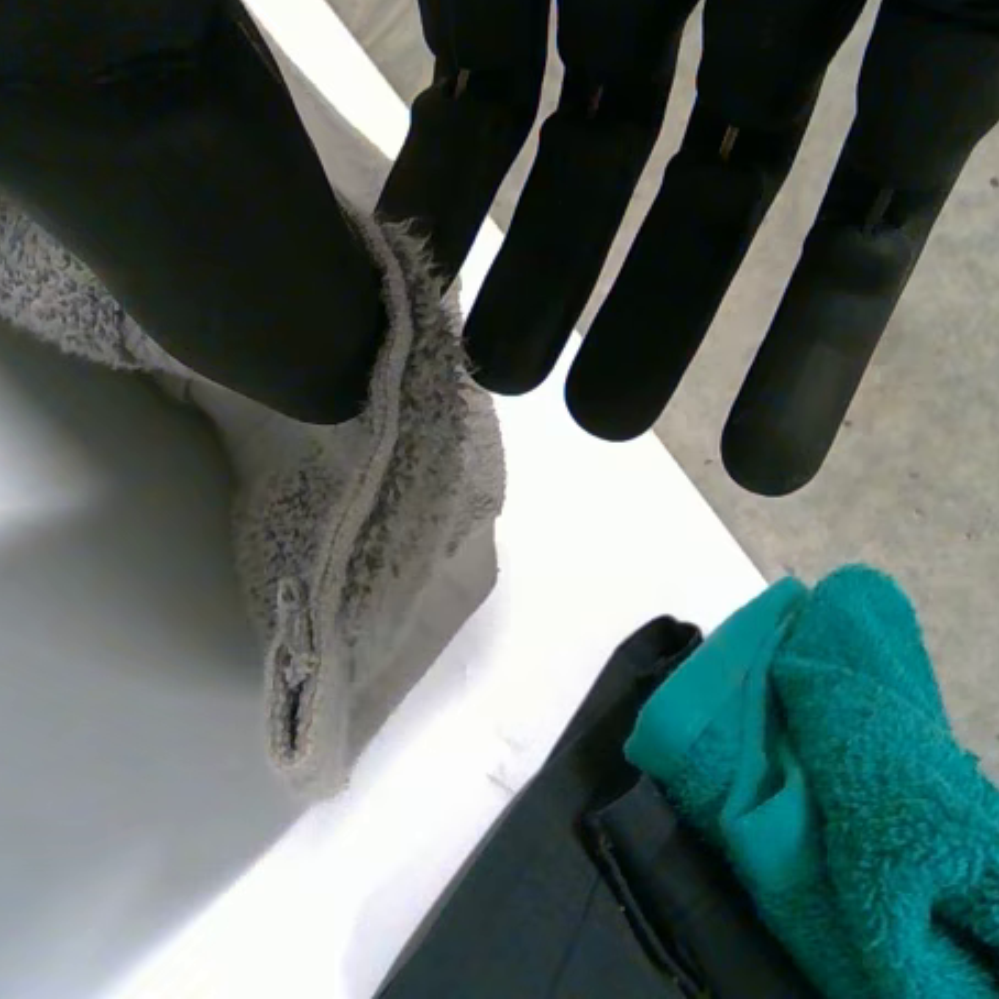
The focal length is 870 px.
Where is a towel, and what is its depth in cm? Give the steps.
Position in the image: (802, 740)
Edge pixels: (763, 914), (982, 774)
Span in pixels = sqrt((982 - 763)**2 + (914 - 774)**2) = 260 px
Actual span ~ 6.8 cm
Depth = focal length * actual span / span in pixels = 870 * 6.8 / 260 = 22.8 cm
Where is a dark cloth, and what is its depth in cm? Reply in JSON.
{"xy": [590, 898], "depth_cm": 23.5}
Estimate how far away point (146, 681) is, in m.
0.191
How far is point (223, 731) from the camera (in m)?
0.199
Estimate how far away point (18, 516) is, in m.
0.189
